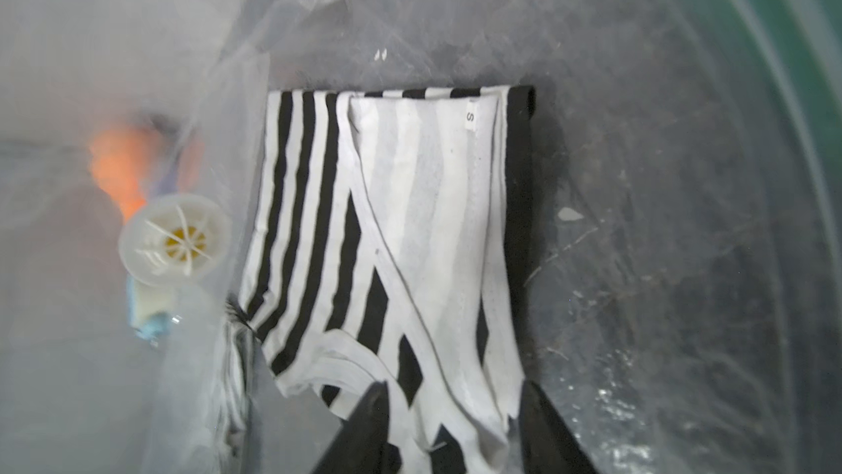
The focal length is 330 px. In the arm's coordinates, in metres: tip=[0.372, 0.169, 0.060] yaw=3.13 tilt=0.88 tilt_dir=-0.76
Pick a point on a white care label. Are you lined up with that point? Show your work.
White care label: at (471, 104)
Spot straight below the gripper: (543, 356)
Offset right in the image ~ -0.024 m
Offset up in the image ~ 0.095 m
Image right, in the arm's axes = (cos(yaw), sin(yaw)) = (cos(3.13), sin(3.13)) = (-1.000, 0.012)
Image up, in the arm's axes = (-sin(yaw), cos(yaw)) = (-0.012, -1.000)
Move = offset right * image right + offset up * image up = -0.024 * (-1.000, 0.012) + 0.095 * (-0.012, -1.000) = (0.023, -0.095) m
Goal = tip + move = (0.372, 0.169) + (0.023, -0.095) = (0.395, 0.074) m
Length of the move = sqrt(0.023**2 + (-0.095)**2) = 0.098 m
Lined up (within 0.02 m)? 0.098 >= 0.02, so no
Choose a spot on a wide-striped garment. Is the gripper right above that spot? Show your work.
Wide-striped garment: at (394, 187)
Spot straight below the gripper: (543, 356)
Offset right in the image ~ -0.074 m
Offset up in the image ~ 0.066 m
Image right, in the arm's axes = (cos(yaw), sin(yaw)) = (cos(3.13), sin(3.13)) = (-1.000, 0.012)
Image up, in the arm's axes = (-sin(yaw), cos(yaw)) = (-0.012, -1.000)
Move = offset right * image right + offset up * image up = -0.074 * (-1.000, 0.012) + 0.066 * (-0.012, -1.000) = (0.073, -0.067) m
Goal = tip + move = (0.372, 0.169) + (0.073, -0.067) = (0.445, 0.102) m
Length of the move = sqrt(0.073**2 + (-0.067)**2) = 0.099 m
Lined up (within 0.02 m)? 0.099 >= 0.02, so no
